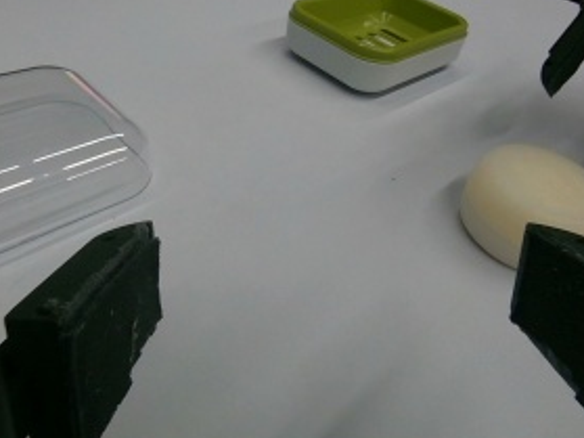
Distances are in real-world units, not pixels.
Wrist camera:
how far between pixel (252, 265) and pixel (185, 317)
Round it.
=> 4cm
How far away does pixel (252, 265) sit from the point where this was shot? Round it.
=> 20cm
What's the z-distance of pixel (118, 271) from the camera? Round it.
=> 7cm
